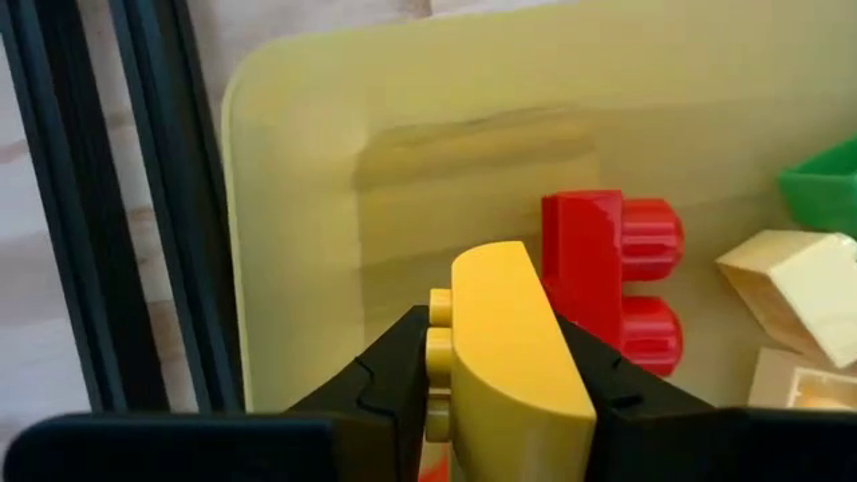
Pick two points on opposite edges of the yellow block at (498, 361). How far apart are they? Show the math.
True size ≈ 2.6 cm
Opposite edges: (426, 361), (575, 361)
Size in the image = 575 - 426 = 149 px
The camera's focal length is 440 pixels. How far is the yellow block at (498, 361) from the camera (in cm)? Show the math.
Depth = focal length × true size / size in the image = 440 × 2.6 / 149 = 7.7 cm
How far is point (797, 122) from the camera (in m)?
0.14
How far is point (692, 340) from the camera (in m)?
0.15
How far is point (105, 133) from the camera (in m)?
0.20
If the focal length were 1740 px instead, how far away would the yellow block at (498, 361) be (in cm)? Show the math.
Depth = focal length × true size / size in the image = 1740 × 2.6 / 149 = 30.4 cm
